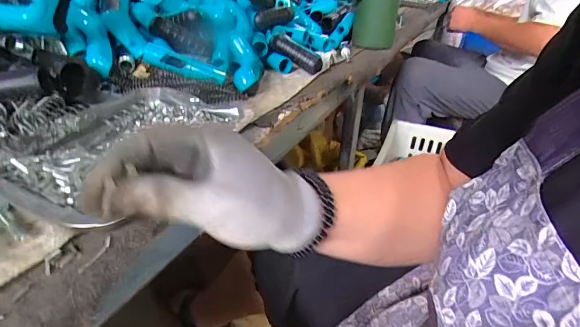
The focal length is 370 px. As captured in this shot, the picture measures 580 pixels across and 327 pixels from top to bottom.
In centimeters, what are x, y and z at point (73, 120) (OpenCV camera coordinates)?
(-24.4, -4.8, 42.0)

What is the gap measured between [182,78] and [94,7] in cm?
19.6

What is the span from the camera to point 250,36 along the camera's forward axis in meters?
0.691

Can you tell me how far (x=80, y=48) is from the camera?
563 millimetres

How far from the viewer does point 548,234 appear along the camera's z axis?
7.15 inches

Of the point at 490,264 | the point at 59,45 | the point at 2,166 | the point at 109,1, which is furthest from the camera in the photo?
the point at 109,1

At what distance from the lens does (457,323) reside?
20.9 centimetres

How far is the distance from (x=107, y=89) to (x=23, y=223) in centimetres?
28.7

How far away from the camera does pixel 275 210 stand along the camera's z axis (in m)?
0.248

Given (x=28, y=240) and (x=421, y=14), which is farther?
(x=421, y=14)

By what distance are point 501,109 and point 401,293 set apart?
9.14 inches

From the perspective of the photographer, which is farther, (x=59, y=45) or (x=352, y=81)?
(x=352, y=81)

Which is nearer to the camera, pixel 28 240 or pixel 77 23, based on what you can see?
pixel 28 240

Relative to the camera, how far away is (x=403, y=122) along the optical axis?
46.72 inches

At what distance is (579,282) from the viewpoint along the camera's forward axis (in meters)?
0.164

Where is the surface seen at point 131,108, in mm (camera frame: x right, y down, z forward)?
(-202, -70, 477)

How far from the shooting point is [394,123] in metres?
1.183

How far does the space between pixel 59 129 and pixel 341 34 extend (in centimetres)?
66.5

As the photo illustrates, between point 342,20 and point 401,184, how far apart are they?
661 mm

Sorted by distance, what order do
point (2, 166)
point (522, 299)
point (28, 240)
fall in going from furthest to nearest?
1. point (2, 166)
2. point (28, 240)
3. point (522, 299)

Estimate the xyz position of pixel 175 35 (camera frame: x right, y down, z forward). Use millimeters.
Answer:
(-188, -210, 616)

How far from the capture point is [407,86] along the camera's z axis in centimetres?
117.0

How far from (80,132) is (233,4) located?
377 mm
